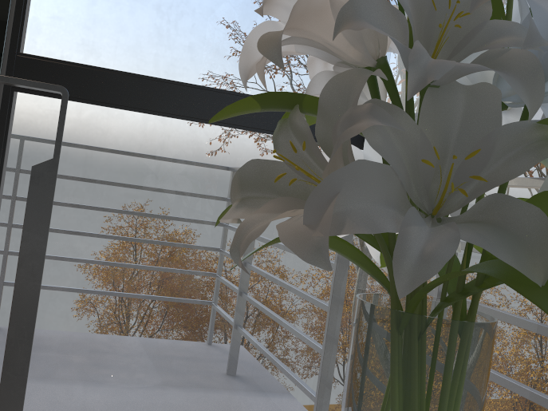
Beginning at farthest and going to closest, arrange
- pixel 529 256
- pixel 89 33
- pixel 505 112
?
1. pixel 89 33
2. pixel 505 112
3. pixel 529 256

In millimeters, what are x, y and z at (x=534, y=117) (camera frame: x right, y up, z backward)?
(330, 111, -898)

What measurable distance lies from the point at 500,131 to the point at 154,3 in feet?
12.7

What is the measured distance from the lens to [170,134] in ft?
13.8

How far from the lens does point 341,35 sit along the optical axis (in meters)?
0.66

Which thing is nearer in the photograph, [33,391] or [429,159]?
[429,159]

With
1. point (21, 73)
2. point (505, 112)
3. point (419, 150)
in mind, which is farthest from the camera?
point (21, 73)

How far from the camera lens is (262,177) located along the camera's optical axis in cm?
69

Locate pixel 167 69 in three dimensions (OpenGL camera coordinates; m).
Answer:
(-0.65, 0.82, -4.24)

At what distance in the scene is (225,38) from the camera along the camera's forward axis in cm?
438

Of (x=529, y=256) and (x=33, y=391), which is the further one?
(x=33, y=391)

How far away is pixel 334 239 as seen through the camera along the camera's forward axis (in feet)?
2.43

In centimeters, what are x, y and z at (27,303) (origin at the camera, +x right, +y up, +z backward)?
(-50, -20, -142)

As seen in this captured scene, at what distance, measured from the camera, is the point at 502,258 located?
54 centimetres

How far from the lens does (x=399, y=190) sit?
608 mm

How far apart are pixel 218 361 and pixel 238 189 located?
22.4ft

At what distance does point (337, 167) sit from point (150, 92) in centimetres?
123

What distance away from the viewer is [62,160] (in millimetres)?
3951

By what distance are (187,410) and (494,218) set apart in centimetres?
637

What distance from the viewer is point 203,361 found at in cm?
758

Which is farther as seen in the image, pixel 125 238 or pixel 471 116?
pixel 125 238

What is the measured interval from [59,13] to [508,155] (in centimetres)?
381

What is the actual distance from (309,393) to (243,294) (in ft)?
4.09
